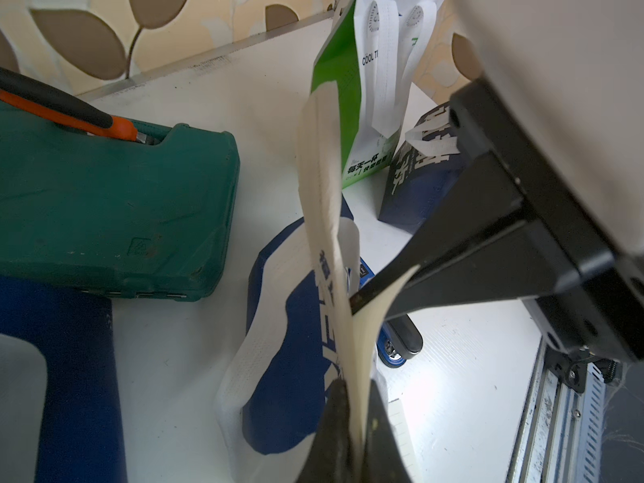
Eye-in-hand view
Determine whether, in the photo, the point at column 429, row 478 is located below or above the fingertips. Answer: Below.
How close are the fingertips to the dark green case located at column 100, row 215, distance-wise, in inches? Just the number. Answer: 11.5
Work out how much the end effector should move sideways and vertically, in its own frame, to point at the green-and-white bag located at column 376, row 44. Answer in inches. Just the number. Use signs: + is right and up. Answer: [0.8, 5.1]
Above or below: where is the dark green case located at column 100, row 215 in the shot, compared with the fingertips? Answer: Above.
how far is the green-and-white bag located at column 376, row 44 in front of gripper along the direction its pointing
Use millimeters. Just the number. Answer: 259
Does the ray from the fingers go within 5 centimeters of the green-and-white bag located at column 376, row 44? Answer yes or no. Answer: No.
